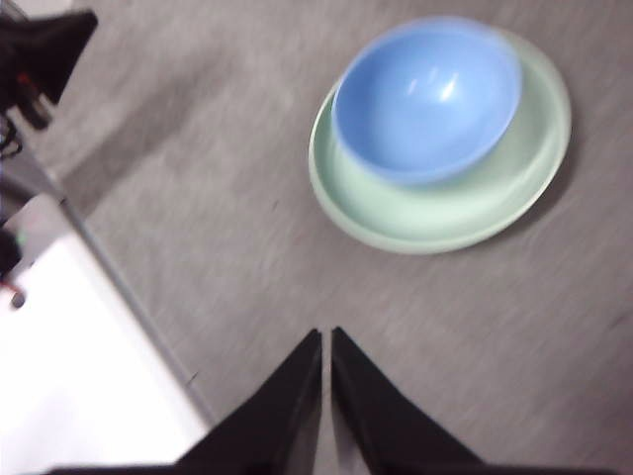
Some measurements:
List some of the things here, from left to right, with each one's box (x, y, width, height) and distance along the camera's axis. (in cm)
light green plate: [309, 32, 262, 221], 34.7 cm
blue bowl: [332, 17, 189, 167], 38.7 cm

